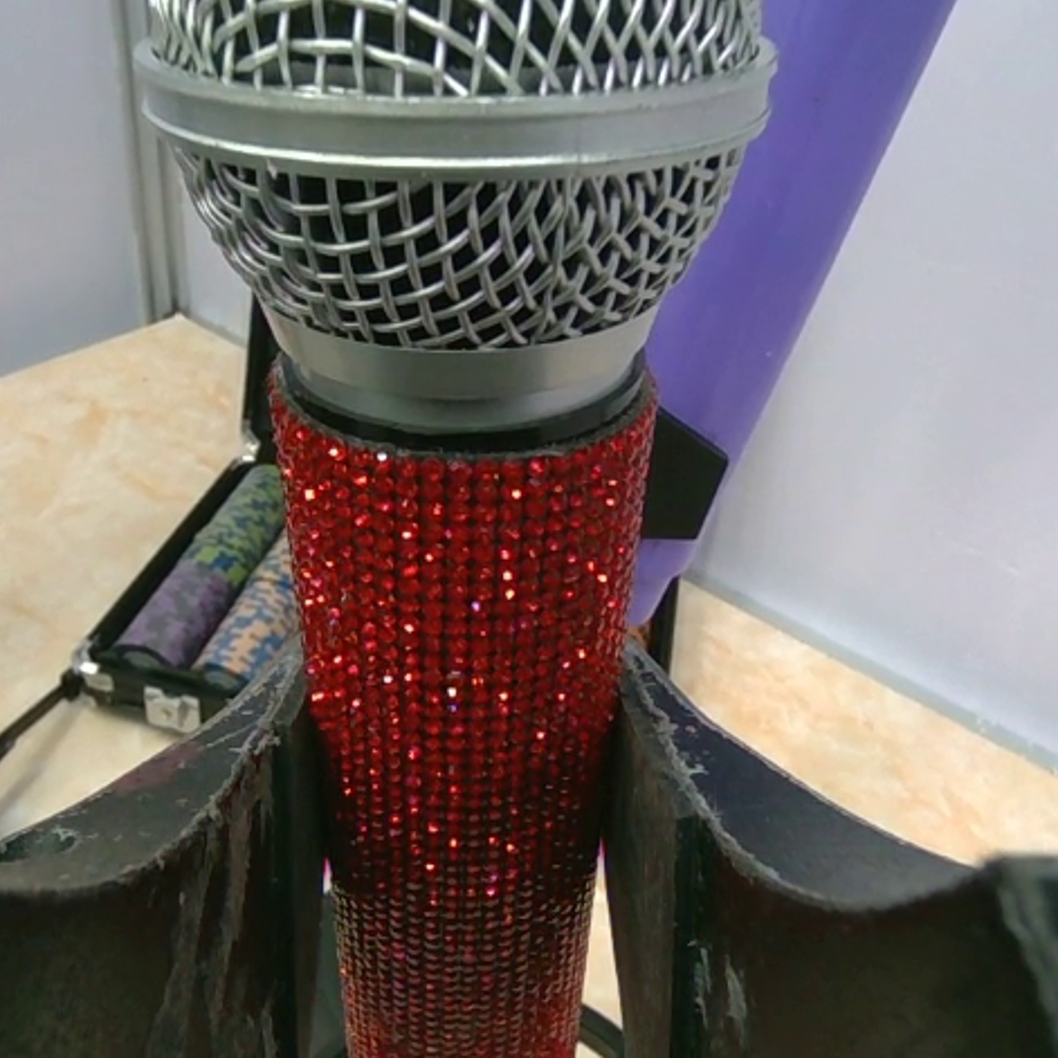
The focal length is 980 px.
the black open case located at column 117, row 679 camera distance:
48.1 cm
